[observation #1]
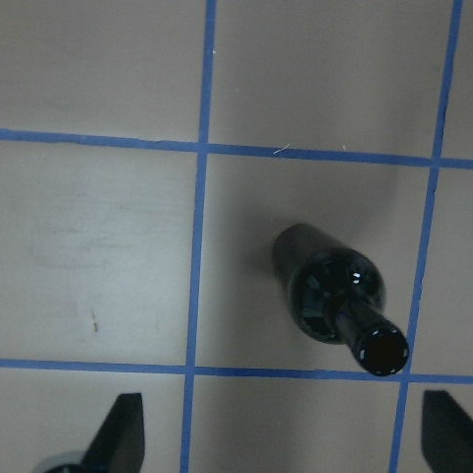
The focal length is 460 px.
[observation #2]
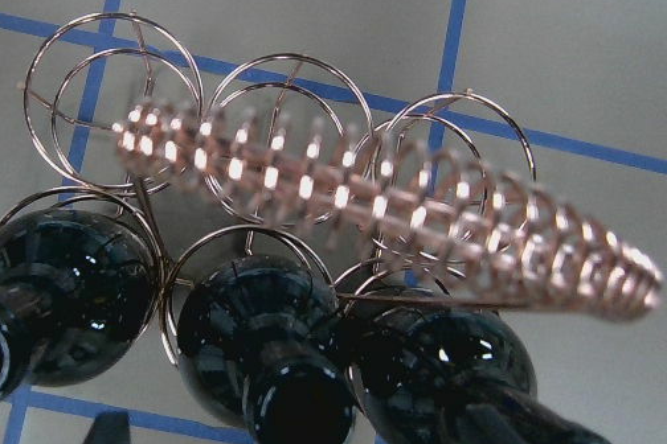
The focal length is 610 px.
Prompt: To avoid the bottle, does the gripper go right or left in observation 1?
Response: left

